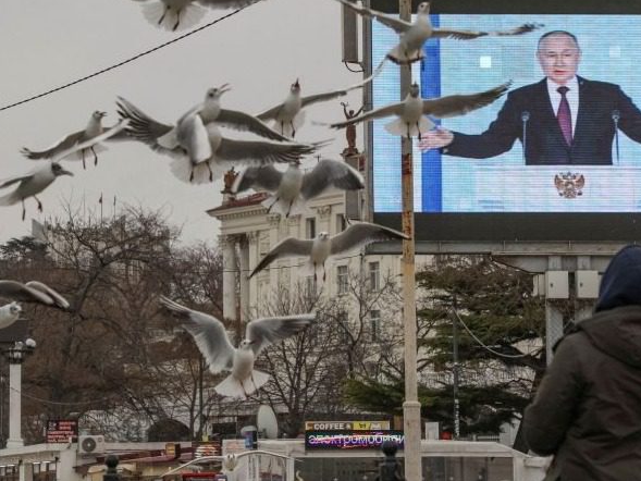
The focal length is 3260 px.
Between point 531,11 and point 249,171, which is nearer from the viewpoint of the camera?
point 249,171

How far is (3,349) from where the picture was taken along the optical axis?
26.6 metres

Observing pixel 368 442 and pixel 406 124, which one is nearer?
pixel 406 124

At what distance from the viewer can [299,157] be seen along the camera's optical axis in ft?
54.7

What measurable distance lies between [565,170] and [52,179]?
34.1 metres

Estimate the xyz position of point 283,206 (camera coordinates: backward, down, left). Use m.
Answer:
(-16.54, -0.17, 0.19)

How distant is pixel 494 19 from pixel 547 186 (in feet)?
9.48

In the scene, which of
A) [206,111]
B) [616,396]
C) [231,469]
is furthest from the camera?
[231,469]

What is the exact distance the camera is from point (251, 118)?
1660 centimetres

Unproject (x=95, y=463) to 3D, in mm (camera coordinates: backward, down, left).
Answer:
(-79478, 5426, 5492)

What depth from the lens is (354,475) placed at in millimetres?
54116

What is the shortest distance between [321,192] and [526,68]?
106 ft

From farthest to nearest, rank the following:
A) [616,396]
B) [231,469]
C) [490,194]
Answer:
1. [231,469]
2. [490,194]
3. [616,396]

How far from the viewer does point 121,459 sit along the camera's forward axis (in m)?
79.3

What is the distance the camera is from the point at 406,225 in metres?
40.9

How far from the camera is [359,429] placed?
5897 cm

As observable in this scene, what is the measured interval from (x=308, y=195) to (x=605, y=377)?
476 centimetres

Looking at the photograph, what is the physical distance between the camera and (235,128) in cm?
1682

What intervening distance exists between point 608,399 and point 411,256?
92.7 ft

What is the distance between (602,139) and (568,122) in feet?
1.98

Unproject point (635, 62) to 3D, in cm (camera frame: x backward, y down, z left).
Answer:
(-4997, -272, -482)

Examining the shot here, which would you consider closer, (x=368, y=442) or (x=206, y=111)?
(x=206, y=111)

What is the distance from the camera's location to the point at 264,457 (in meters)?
56.5
